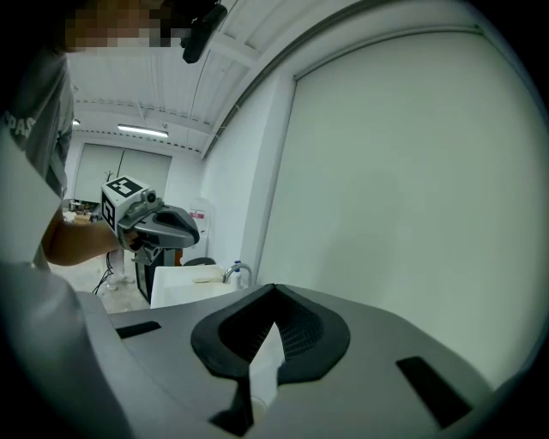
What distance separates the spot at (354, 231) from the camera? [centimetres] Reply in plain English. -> Its depth is about 46.0 centimeters.
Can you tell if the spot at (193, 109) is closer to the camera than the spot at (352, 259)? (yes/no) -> no
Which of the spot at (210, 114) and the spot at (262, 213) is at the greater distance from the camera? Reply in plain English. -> The spot at (210, 114) is the more distant one.
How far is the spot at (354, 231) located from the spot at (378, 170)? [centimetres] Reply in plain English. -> Around 25.7 centimeters.
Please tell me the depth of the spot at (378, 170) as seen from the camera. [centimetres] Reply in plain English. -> Around 40.2 centimeters.
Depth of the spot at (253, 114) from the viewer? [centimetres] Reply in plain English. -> The spot at (253, 114) sits about 99.2 centimeters away.
